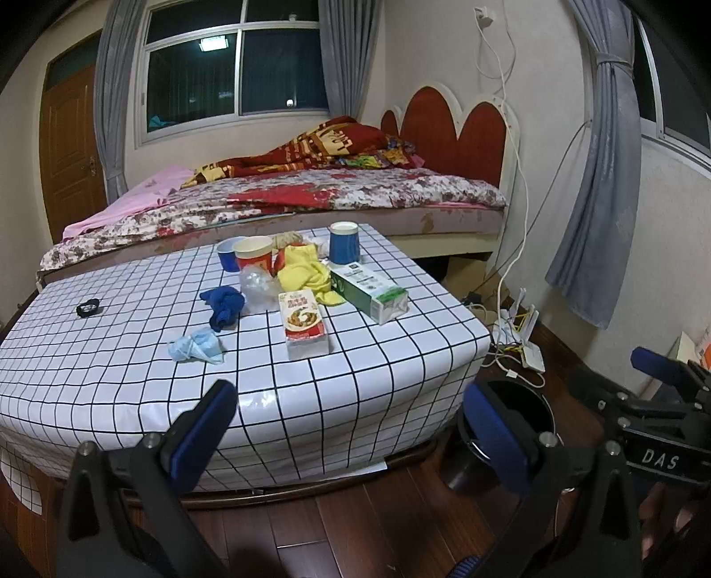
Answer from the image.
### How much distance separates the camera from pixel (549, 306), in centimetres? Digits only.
91.1

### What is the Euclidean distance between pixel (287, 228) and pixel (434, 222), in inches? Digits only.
20.6

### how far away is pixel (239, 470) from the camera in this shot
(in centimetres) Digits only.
32.8

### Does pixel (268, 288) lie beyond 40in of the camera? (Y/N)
N

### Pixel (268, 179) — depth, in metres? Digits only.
1.083

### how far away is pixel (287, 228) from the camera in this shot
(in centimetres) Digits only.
76.9

